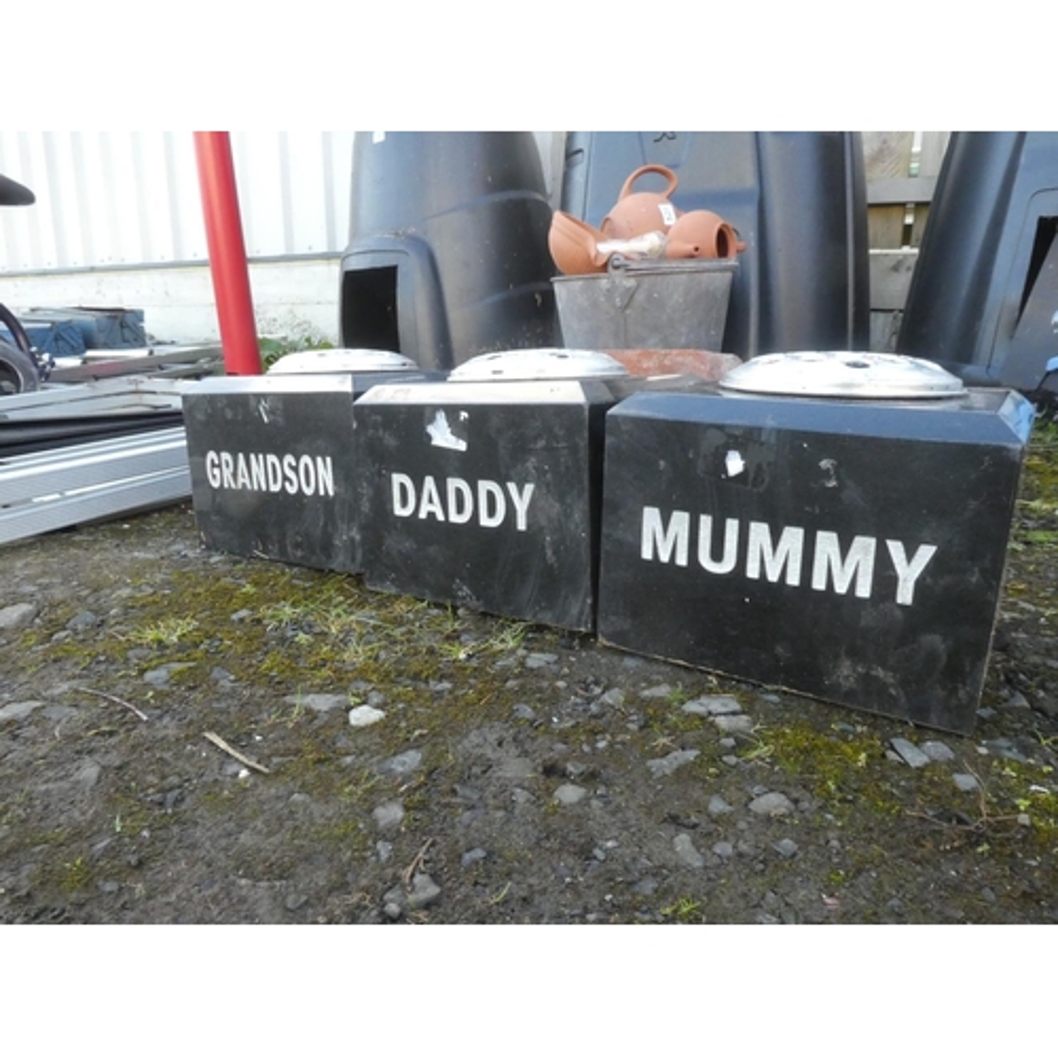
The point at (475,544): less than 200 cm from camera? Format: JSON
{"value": true}
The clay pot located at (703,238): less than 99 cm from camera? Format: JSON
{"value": false}
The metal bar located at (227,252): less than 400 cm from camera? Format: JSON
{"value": true}
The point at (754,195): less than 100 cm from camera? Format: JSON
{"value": false}
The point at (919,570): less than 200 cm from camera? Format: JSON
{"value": true}
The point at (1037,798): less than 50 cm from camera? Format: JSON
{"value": false}
